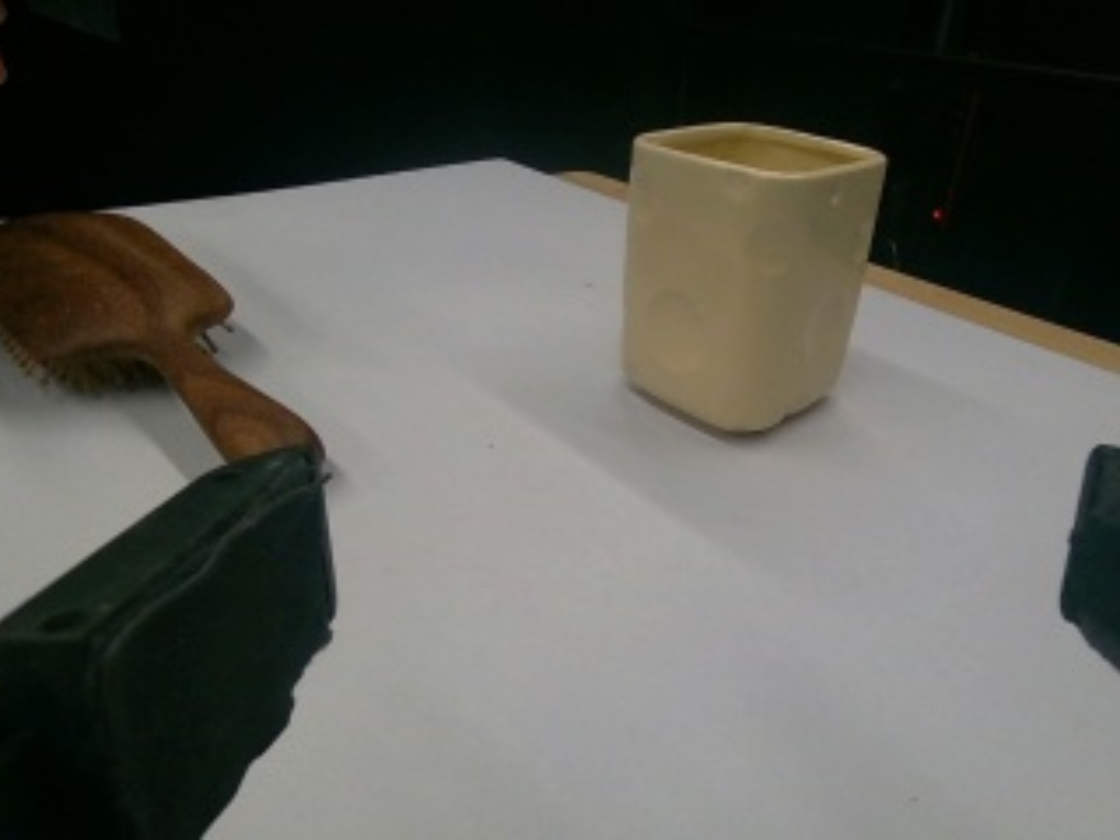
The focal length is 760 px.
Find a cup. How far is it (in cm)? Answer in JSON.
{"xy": [754, 197], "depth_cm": 26.3}
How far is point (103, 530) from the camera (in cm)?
25.0
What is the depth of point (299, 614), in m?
0.081
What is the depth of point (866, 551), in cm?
26.3
